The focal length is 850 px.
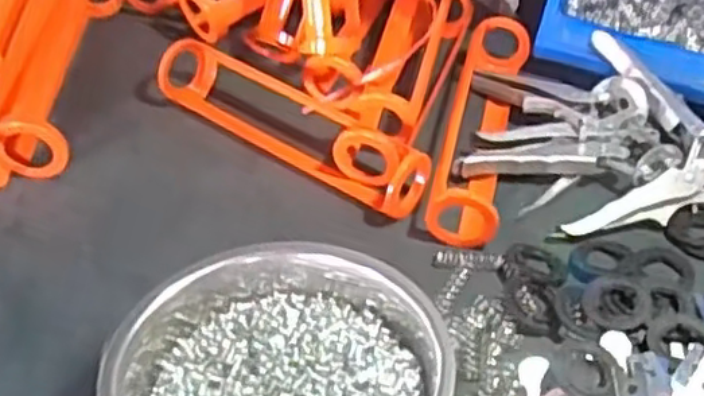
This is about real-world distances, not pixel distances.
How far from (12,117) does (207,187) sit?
0.504 feet

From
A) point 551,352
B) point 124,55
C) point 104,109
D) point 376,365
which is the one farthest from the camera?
point 124,55

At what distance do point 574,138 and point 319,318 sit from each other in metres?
0.29

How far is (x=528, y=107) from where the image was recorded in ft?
2.36

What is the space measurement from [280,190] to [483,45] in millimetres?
242

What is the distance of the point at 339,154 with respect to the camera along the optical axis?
26.81 inches

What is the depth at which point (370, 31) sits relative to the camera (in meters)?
0.84

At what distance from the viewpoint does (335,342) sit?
1.695 feet

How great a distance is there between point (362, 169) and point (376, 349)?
0.22m

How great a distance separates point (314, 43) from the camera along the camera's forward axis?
733 mm

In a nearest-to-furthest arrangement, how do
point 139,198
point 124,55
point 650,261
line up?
point 650,261 < point 139,198 < point 124,55

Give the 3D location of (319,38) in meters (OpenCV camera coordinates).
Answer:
(-0.024, -0.130, 0.728)

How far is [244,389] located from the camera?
50.4cm

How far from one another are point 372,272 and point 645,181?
0.26 metres

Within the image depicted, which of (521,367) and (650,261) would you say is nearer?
(521,367)

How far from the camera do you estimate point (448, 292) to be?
58.9 centimetres

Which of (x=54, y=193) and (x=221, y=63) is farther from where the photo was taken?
(x=221, y=63)

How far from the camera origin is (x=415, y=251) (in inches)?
24.75

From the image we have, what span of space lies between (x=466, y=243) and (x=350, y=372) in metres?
0.17

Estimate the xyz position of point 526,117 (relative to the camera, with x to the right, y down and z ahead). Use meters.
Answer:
(0.151, -0.068, 0.721)

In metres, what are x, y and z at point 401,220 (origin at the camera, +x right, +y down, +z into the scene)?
(0.040, 0.018, 0.661)

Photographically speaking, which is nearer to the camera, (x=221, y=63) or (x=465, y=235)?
(x=465, y=235)

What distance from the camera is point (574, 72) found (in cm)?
76.6
